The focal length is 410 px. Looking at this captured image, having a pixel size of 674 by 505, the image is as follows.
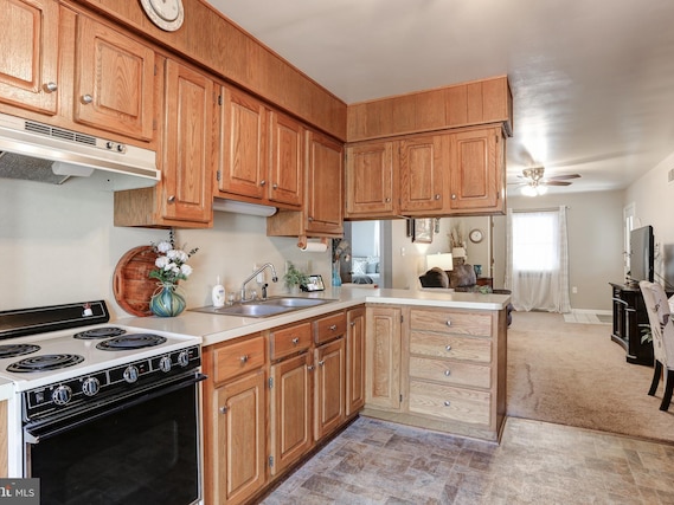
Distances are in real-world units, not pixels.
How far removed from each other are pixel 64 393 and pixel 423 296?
93.6 inches

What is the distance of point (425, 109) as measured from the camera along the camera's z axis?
314 cm

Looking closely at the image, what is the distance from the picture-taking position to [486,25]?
2204 mm

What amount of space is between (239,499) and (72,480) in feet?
2.82

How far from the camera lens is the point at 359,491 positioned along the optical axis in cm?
214

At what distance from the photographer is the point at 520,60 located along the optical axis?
2617 mm

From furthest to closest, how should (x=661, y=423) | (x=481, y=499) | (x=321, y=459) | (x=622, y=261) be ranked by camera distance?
(x=622, y=261) → (x=661, y=423) → (x=321, y=459) → (x=481, y=499)

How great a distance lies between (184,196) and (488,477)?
222cm

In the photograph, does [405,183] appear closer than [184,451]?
No

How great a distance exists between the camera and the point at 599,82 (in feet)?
9.67

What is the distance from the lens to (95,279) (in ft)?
6.35

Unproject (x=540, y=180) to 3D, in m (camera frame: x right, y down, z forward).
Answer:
(2.88, -1.02, 5.80)

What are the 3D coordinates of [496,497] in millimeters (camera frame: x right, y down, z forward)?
(817, 1254, 2097)

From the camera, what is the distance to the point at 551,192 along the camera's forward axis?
8132 millimetres

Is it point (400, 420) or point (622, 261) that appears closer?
point (400, 420)

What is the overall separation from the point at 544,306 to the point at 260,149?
25.4 ft

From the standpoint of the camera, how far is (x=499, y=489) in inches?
85.4

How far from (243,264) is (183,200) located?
90cm

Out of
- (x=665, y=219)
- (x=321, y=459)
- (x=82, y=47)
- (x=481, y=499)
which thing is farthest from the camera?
(x=665, y=219)

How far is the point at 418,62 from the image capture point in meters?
2.65

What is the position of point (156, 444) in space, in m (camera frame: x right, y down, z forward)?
(-0.66, 0.71, 1.51)

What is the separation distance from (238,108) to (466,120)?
1.65m

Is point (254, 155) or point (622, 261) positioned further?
point (622, 261)
